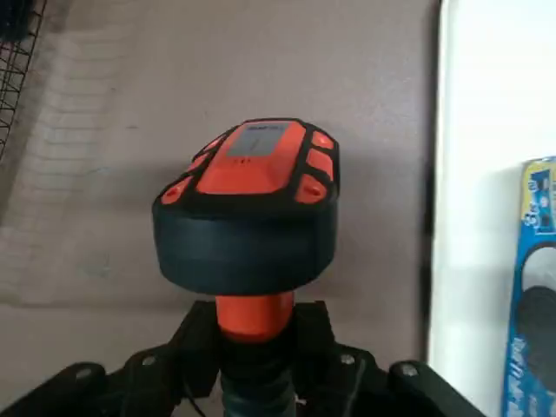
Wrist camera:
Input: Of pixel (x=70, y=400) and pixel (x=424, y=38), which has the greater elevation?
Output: Pixel (x=70, y=400).
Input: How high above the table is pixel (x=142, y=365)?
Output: About 13.5 centimeters.
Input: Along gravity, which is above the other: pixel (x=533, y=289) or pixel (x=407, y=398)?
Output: Pixel (x=407, y=398).
